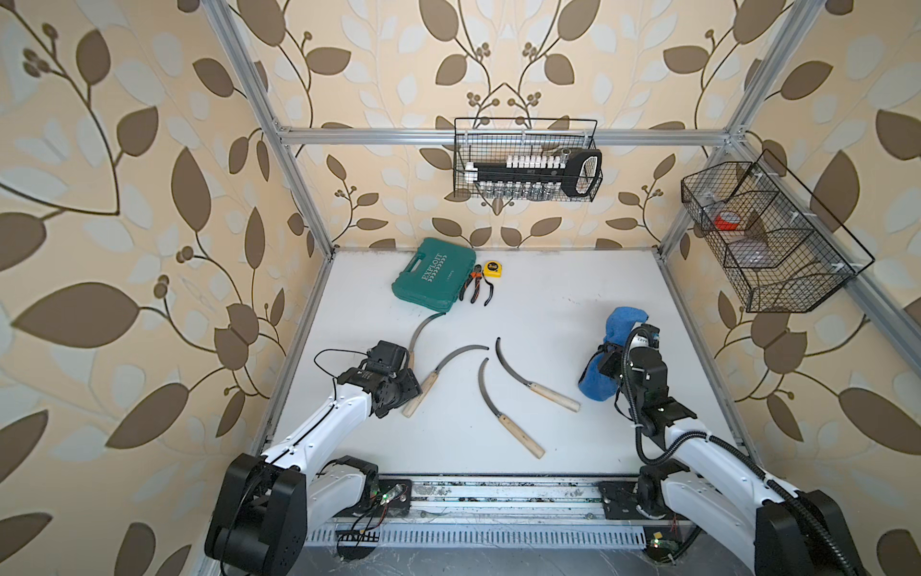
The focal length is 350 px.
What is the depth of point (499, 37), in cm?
77.8
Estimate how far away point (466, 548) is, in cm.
70.7
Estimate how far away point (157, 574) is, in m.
0.614
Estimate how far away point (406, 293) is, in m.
1.073
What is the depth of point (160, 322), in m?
0.624
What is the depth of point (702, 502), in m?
0.559
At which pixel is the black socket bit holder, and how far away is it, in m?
(578, 172), 0.855 m
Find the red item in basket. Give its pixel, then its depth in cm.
(727, 220), 82.2 cm
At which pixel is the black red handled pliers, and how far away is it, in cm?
(478, 275), 114.5 cm
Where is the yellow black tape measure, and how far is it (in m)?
(492, 269), 1.153 m
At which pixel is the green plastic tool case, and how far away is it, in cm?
(434, 275), 109.1 cm
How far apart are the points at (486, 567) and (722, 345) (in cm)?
82.7
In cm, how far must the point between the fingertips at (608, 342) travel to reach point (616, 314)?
7.6
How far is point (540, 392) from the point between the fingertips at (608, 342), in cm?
21.1
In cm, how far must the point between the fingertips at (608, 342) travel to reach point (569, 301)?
24.3
